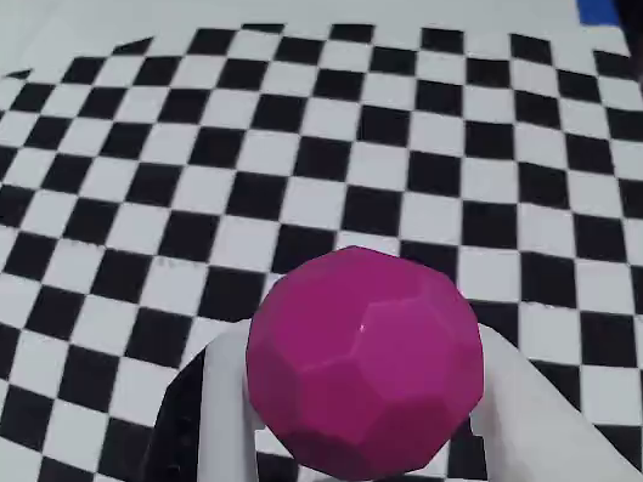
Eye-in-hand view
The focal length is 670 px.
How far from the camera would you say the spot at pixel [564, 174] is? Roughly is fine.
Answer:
23 centimeters
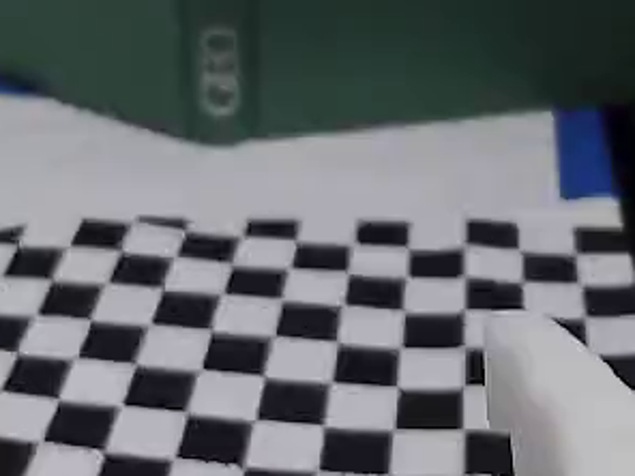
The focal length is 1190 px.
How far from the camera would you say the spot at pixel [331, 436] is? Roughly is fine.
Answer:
33 centimeters
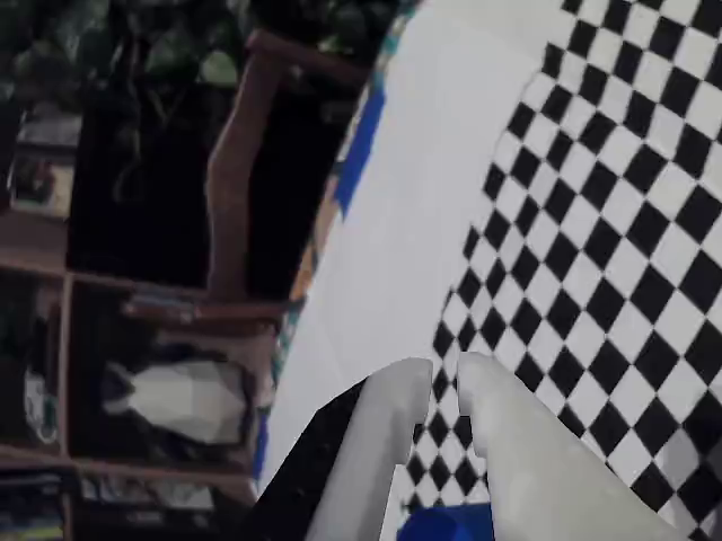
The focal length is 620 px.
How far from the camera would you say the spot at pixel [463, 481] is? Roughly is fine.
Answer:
35 centimeters
